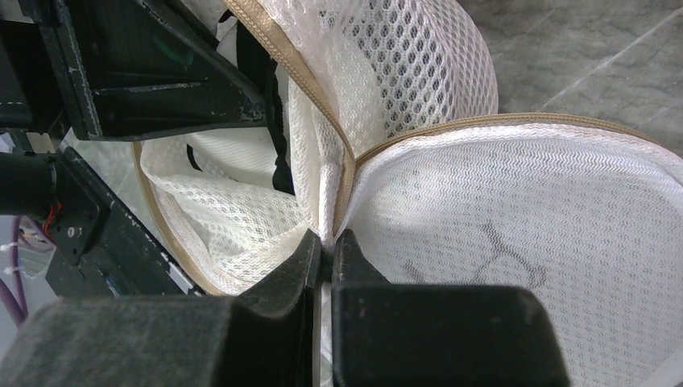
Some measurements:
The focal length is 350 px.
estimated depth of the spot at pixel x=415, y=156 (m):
0.130
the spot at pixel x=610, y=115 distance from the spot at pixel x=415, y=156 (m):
0.115
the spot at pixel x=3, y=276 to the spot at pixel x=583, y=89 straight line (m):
0.595
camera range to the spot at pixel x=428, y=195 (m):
0.140
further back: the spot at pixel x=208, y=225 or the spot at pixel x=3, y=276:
spot at pixel x=3, y=276
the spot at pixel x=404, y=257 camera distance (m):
0.154
